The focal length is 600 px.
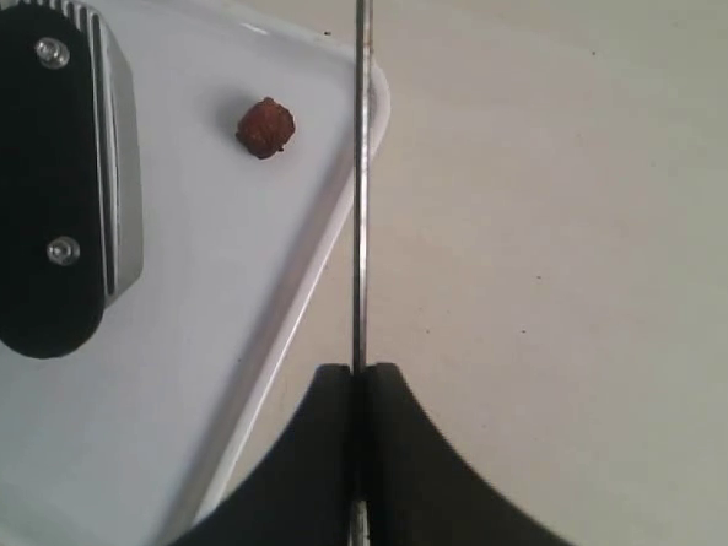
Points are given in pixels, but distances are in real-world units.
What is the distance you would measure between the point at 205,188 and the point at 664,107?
20.7cm

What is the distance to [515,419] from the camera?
255 millimetres

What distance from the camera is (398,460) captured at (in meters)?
0.084

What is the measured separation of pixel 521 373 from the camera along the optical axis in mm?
257

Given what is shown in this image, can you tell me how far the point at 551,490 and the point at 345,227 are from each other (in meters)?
0.137

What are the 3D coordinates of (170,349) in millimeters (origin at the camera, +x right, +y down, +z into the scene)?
(-87, 34, 272)

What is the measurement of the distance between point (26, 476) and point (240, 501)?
0.248 m

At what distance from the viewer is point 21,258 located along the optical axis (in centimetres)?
14.8

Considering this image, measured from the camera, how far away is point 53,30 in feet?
0.431

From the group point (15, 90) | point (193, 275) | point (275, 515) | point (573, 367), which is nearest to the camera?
point (275, 515)

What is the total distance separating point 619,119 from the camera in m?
0.266

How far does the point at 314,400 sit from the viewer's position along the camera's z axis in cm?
10.1

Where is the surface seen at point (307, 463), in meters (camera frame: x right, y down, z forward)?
(-0.008, 0.025, 0.083)

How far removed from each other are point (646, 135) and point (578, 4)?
0.223 ft

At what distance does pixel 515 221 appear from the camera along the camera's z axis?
265mm

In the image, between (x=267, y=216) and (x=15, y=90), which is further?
(x=267, y=216)

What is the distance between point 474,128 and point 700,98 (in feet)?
0.315

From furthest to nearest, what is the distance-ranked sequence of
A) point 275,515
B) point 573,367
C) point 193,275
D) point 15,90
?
point 193,275
point 573,367
point 15,90
point 275,515

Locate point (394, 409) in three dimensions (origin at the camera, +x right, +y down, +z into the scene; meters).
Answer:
(0.005, 0.022, 0.098)

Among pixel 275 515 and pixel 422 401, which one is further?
pixel 422 401

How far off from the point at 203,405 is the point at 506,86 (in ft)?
0.644

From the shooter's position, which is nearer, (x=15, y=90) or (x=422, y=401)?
(x=15, y=90)

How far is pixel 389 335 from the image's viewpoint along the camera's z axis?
0.868 ft
